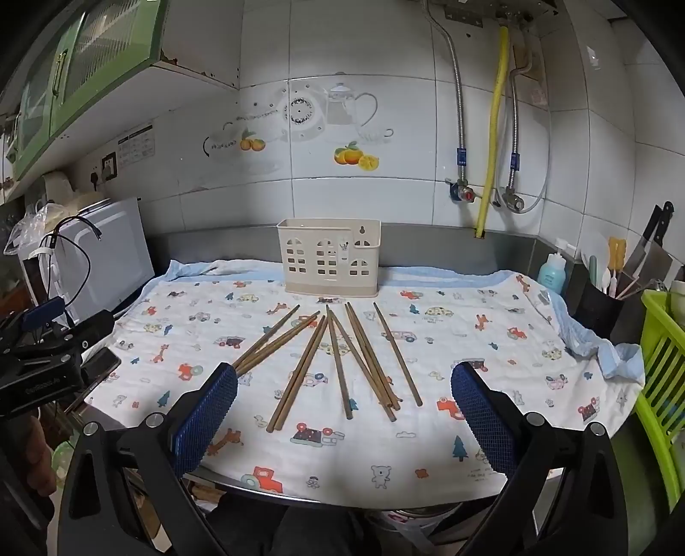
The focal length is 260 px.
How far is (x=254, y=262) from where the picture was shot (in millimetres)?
625

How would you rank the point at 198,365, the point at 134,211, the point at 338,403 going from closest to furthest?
the point at 338,403 → the point at 198,365 → the point at 134,211

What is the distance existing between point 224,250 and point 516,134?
77.9cm

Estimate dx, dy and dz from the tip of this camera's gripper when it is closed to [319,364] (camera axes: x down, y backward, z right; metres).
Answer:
(0.068, -0.235, -0.033)

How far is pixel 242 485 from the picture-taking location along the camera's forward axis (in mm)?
198

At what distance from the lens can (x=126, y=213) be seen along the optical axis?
0.486m

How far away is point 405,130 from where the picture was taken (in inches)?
19.54

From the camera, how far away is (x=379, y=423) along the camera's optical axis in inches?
10.84

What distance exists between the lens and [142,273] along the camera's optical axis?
0.574 metres

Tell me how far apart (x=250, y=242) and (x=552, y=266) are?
2.341ft

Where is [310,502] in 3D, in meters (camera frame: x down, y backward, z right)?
(0.203, -0.192, -0.030)

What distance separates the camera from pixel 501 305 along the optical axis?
1.572 feet

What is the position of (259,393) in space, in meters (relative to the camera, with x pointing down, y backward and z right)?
(0.135, -0.316, -0.108)

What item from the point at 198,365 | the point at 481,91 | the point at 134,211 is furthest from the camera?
the point at 134,211

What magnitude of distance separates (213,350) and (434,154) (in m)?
0.599

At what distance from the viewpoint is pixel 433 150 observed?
0.511 metres

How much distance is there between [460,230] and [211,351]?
22.96 inches

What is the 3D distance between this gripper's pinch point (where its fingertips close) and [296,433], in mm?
191

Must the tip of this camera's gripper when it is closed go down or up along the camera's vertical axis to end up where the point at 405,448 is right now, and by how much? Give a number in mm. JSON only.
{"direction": "down", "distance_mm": 133}

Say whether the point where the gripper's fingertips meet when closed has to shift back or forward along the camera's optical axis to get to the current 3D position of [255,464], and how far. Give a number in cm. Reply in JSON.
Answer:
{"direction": "forward", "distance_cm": 9.4}

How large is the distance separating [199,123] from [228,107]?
9.2cm

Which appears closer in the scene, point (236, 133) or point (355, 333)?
point (355, 333)

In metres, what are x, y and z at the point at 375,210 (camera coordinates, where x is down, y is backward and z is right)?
(-0.189, -0.594, 0.078)

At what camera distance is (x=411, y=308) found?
484 mm

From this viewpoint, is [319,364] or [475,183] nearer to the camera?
[319,364]

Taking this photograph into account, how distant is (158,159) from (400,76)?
2.179ft
